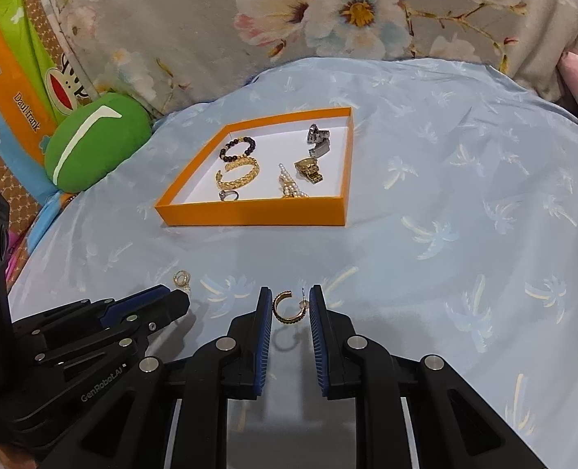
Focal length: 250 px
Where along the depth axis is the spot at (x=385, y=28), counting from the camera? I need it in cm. 35.9 centimetres.
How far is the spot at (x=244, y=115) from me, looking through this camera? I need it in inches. About 17.8 inches from the camera.
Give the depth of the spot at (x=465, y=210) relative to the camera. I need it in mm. I'd estimate 186 millimetres.
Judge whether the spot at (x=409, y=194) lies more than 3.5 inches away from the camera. Yes.
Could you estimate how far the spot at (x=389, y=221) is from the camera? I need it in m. I'd estimate 0.203 metres.
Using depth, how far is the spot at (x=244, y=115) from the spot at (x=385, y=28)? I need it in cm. Around 35.2 centimetres.
